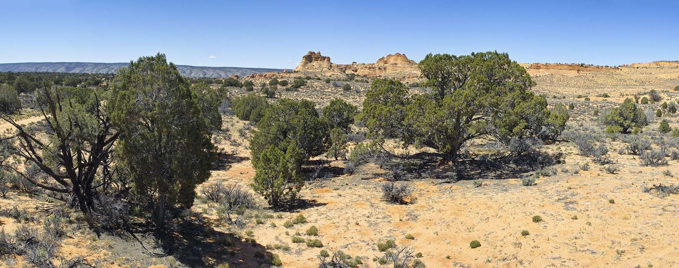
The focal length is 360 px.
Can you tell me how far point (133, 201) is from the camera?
1284cm

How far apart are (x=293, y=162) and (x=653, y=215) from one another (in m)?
14.2

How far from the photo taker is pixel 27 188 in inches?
530

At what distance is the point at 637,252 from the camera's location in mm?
9914

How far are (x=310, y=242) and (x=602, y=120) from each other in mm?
39071

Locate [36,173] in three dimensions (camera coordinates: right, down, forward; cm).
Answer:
(-1233, 161, 1457)

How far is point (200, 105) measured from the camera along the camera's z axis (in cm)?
2402

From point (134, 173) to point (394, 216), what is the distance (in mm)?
10090

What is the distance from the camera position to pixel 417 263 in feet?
35.9

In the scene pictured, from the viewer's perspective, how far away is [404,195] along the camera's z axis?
1767 cm

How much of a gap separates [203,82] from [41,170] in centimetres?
1971

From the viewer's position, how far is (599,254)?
10117 millimetres

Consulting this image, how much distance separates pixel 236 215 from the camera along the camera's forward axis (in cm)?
1592

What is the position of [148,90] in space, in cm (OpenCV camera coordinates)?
(-552, -125, 1036)

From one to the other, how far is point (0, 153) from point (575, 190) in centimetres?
2902

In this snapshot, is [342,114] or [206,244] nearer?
[206,244]

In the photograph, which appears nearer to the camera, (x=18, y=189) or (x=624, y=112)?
(x=18, y=189)

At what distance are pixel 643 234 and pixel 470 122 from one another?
1102 cm

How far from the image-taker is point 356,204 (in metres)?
17.3

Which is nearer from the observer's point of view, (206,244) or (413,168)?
(206,244)

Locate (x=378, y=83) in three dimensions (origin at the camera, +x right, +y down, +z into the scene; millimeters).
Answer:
(2489, -3254, 23016)

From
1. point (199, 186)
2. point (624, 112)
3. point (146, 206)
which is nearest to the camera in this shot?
point (146, 206)

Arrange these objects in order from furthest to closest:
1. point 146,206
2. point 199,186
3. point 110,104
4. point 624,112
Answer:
1. point 624,112
2. point 199,186
3. point 146,206
4. point 110,104
